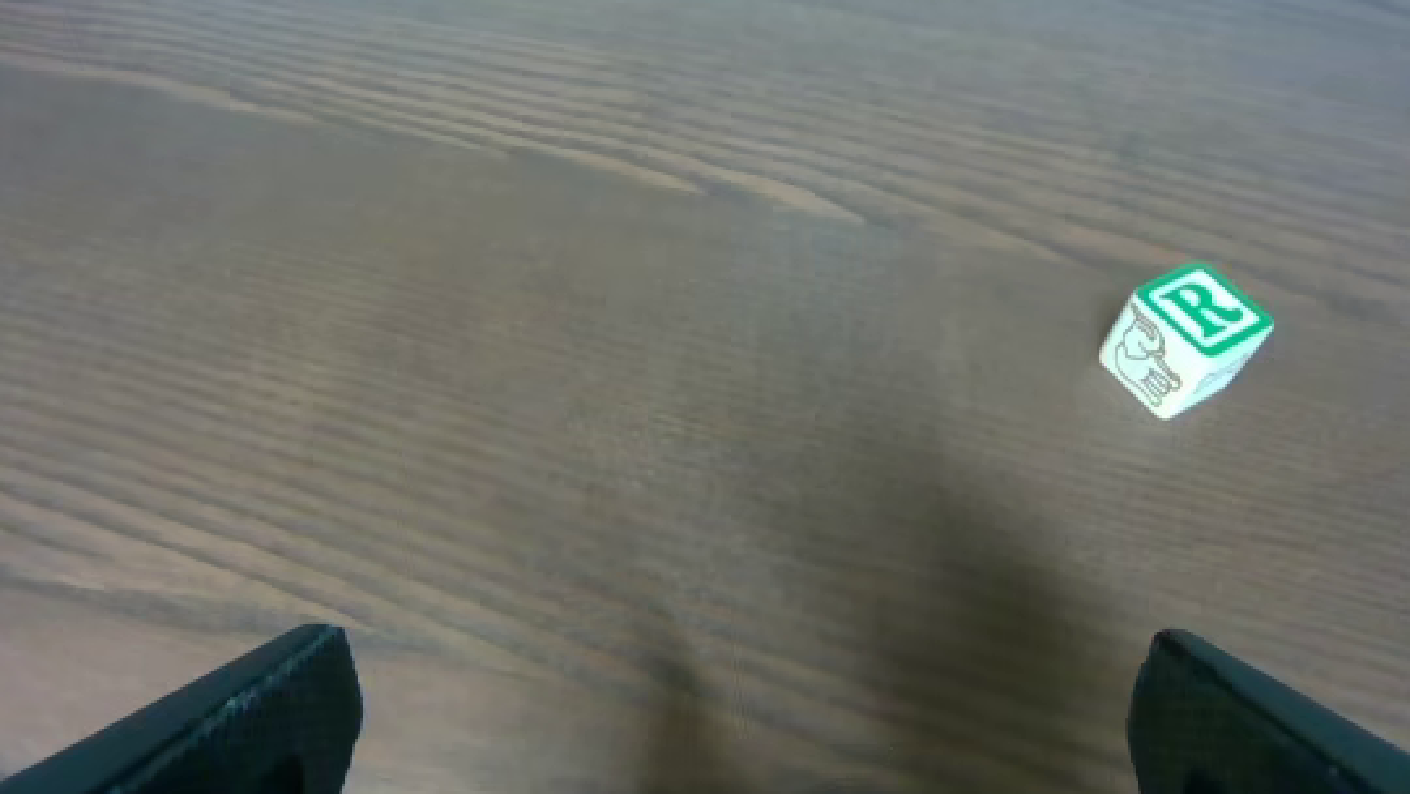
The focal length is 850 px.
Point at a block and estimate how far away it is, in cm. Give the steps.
Position in the image: (1191, 330)
Edges: (1129, 390), (1234, 285)
Span in pixels = sqrt((1234 - 1129)^2 + (390 - 285)^2) = 148 px
Actual span ≈ 4.2 cm
Depth = focal length * actual span / span in pixels = 850 * 4.2 / 148 = 24.1 cm
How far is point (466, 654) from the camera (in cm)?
20.7
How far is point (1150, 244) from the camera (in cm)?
30.3
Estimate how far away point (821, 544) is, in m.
0.227
